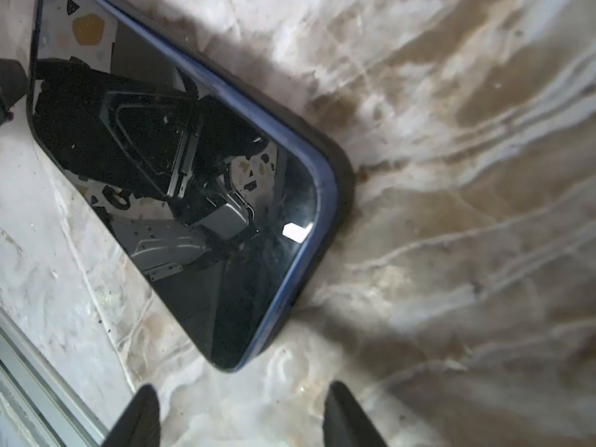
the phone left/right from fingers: Left by 0.8 cm
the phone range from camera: 10.9 cm
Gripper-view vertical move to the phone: Up
